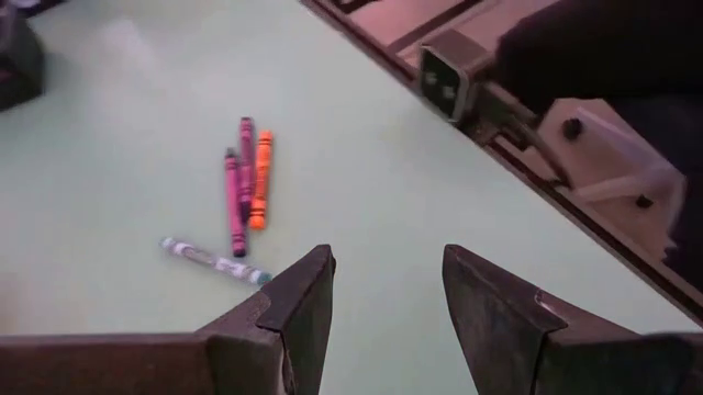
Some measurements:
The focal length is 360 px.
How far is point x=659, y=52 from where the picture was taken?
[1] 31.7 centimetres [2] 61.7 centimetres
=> [2] 61.7 centimetres
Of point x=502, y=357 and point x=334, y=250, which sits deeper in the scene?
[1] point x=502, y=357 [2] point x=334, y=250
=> [2] point x=334, y=250
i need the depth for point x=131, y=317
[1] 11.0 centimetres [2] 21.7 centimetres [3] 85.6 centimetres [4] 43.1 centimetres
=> [2] 21.7 centimetres
